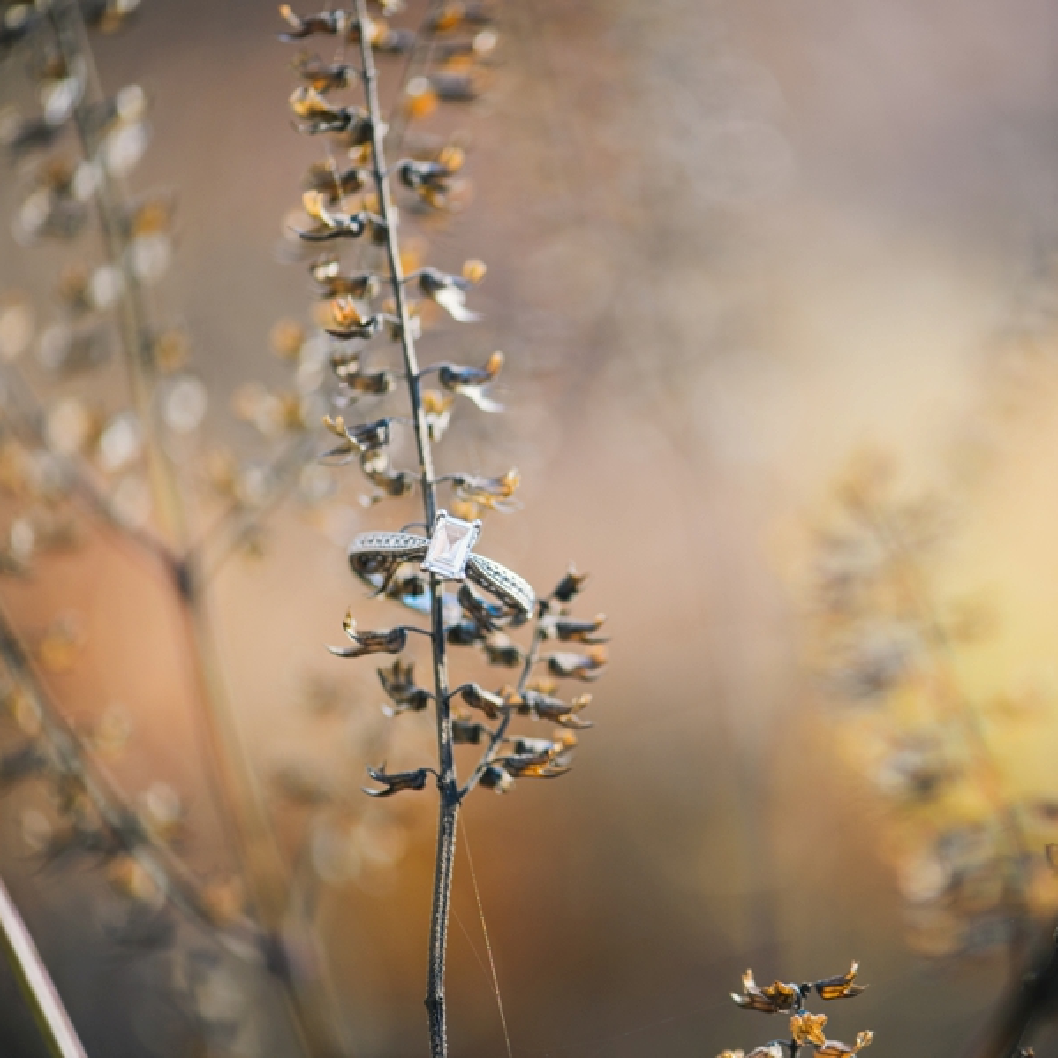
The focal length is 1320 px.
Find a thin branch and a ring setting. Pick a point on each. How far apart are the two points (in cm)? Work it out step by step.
Thin branch: at (507, 710), depth ≈ 14.8 cm
Ring setting: at (440, 564), depth ≈ 13.5 cm
Difference in the image plane ≈ 1.8 cm
Depth difference = 14.8 - 13.5 = 1.3 cm
Distance = √(difference in the image plane² + depth difference²) = √(1.8² + 1.3²) = 2.2 cm
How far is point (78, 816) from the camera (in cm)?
21.9
